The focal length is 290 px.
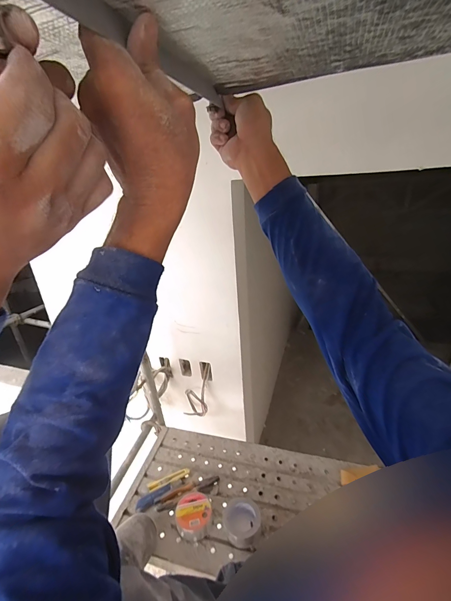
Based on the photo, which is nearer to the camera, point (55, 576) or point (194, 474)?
point (55, 576)

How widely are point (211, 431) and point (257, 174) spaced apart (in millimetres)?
1303

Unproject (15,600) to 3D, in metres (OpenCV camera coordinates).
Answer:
(-0.113, 0.162, 0.157)

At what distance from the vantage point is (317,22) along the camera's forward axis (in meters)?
0.232

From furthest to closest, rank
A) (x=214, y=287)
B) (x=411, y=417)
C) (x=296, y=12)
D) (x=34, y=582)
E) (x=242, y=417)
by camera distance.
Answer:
(x=242, y=417)
(x=214, y=287)
(x=411, y=417)
(x=296, y=12)
(x=34, y=582)

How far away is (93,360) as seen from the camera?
0.732 feet

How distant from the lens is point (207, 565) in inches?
29.89

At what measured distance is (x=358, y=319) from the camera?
1.081 feet

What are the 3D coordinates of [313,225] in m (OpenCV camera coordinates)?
(0.112, -0.096, 0.370)

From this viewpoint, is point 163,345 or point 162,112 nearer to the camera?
point 162,112

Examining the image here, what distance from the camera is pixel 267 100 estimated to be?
1.252 meters

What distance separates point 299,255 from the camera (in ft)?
1.231

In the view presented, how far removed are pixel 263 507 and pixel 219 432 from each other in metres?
0.547

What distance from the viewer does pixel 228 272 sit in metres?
1.068

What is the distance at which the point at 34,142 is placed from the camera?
140mm

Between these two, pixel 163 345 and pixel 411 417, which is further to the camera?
pixel 163 345

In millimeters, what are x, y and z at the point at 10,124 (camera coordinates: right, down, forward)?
(-95, -78, 129)

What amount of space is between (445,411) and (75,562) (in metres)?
0.291

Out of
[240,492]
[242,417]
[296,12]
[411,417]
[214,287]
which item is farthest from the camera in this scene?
[242,417]

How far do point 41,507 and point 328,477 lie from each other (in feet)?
3.226

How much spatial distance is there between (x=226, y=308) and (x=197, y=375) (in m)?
0.411

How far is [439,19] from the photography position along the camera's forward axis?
0.236 meters

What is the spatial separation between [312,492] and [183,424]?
710 millimetres
